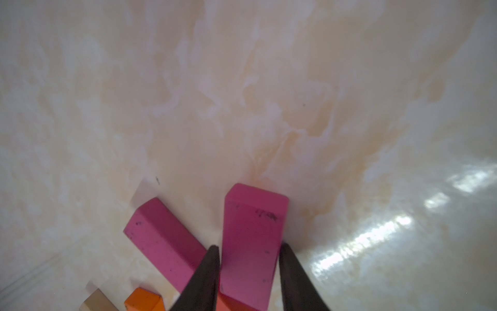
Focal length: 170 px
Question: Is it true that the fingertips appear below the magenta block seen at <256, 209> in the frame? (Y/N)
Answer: Y

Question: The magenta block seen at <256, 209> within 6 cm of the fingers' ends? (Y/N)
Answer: Y

